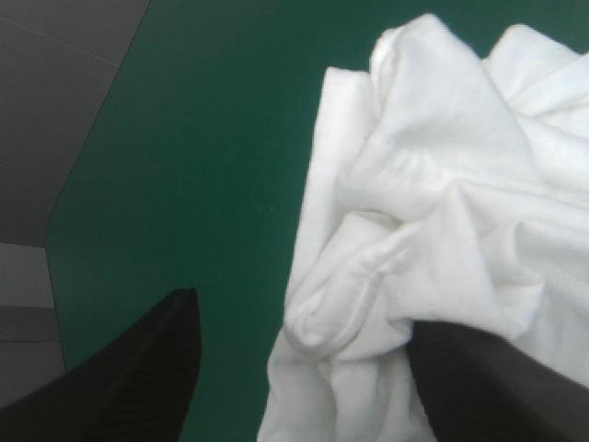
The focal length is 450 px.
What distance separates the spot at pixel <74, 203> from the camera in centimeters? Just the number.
54

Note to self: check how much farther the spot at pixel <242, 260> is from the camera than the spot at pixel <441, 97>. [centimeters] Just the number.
20

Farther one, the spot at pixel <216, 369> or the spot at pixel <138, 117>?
spot at pixel <138, 117>

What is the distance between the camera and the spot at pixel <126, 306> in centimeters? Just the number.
40

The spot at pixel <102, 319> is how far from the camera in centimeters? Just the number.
43

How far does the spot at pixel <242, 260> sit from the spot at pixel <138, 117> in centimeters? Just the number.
24

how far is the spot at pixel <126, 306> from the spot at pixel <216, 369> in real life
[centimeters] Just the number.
14

